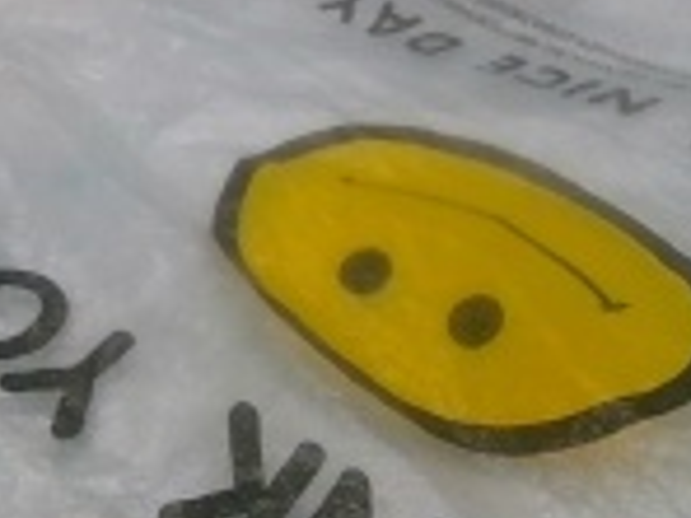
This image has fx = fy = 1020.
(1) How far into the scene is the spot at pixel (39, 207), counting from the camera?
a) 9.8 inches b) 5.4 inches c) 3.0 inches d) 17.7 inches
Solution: a
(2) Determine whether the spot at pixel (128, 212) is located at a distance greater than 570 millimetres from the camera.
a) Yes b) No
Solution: b
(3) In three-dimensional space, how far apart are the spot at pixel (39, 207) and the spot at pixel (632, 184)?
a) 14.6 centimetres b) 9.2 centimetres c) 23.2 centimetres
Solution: a
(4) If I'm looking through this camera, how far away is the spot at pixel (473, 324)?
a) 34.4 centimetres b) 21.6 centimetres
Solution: b
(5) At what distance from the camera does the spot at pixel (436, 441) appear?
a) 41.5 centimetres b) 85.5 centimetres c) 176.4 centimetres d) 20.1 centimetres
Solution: d
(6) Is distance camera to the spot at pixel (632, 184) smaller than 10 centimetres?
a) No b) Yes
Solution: a
